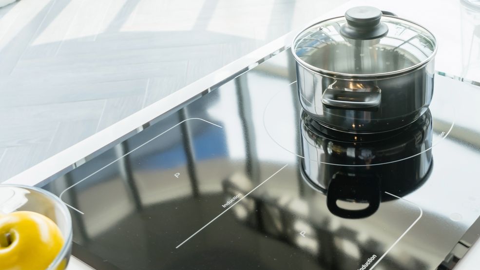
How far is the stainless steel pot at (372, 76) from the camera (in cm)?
81.1
